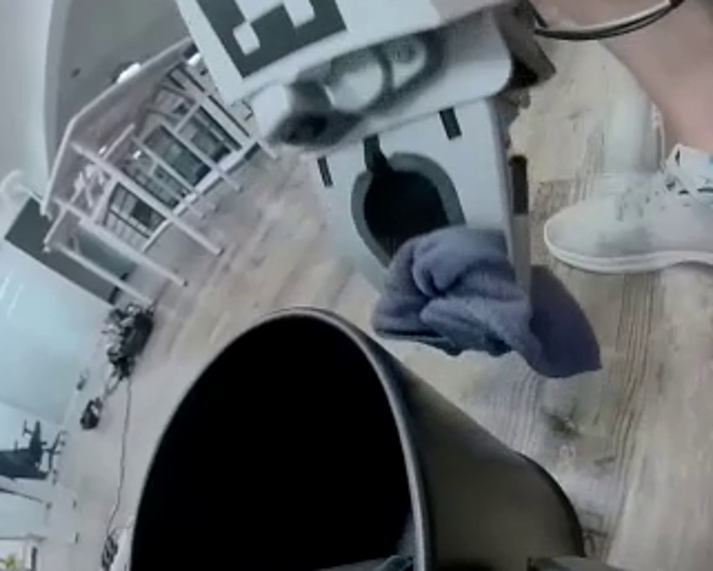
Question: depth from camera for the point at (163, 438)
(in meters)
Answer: 0.171

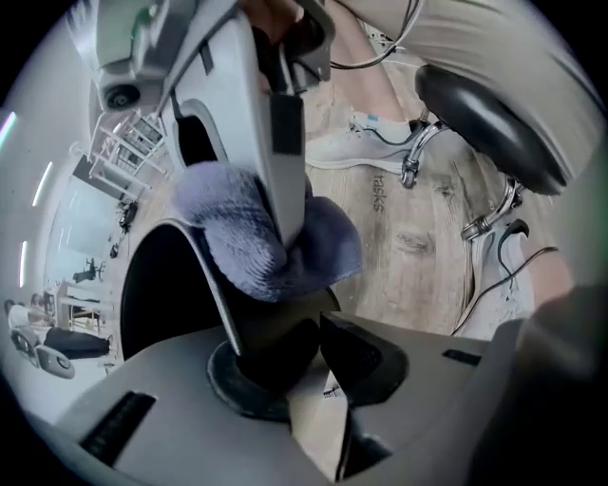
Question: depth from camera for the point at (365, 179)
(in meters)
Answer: 0.315

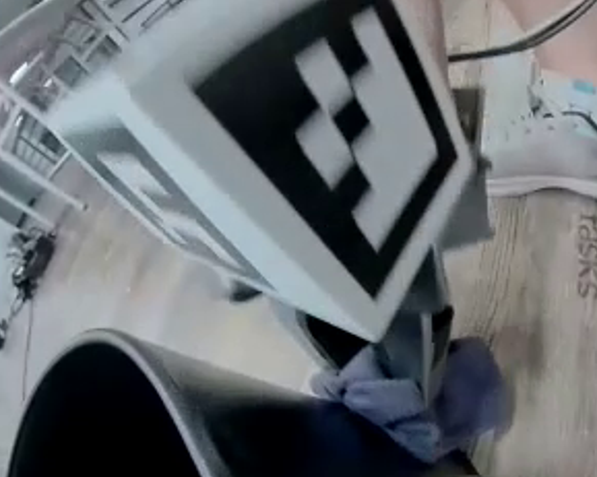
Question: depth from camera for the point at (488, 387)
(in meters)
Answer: 0.155

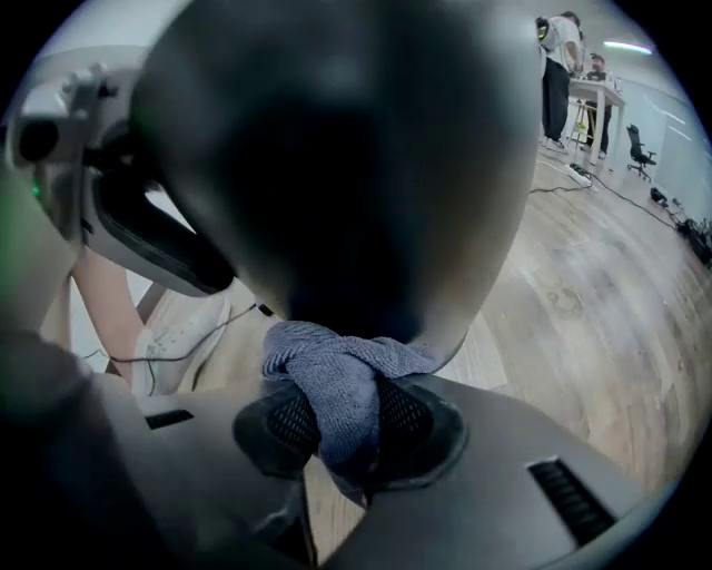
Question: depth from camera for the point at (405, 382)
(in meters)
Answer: 0.074

